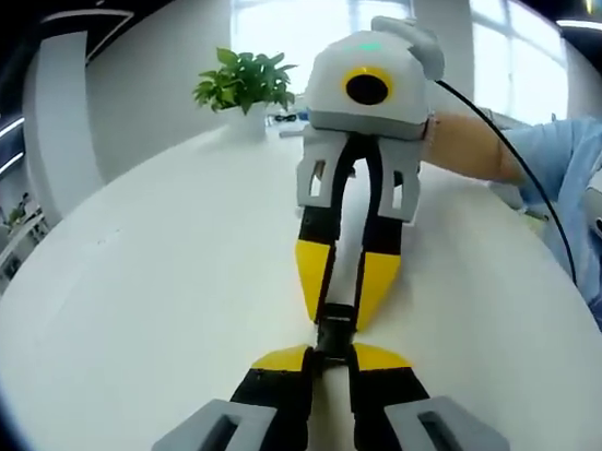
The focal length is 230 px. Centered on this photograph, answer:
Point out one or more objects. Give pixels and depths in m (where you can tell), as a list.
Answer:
- buckle (335, 331): 0.120 m
- potted plant (245, 83): 0.647 m
- white table (128, 293)

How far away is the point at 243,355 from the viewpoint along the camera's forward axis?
0.121 m

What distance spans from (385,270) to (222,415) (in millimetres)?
110

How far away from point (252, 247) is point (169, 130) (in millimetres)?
2307

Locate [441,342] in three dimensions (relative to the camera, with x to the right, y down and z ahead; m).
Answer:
(0.085, 0.071, 0.109)

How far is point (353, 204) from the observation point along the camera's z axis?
0.267 meters

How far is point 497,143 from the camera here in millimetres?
228

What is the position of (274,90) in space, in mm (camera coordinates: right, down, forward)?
(-102, -473, 708)

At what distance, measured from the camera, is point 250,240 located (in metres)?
0.225

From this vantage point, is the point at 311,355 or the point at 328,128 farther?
the point at 328,128

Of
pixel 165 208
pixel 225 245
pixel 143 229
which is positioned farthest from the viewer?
pixel 165 208

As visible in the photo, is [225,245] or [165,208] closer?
[225,245]

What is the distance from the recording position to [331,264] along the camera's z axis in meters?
0.134

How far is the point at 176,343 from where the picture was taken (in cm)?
12.9

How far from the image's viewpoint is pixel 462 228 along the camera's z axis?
20.4 centimetres

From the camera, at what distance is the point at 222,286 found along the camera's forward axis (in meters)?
0.174

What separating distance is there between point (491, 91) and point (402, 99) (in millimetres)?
2745

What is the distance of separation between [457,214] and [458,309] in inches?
5.81
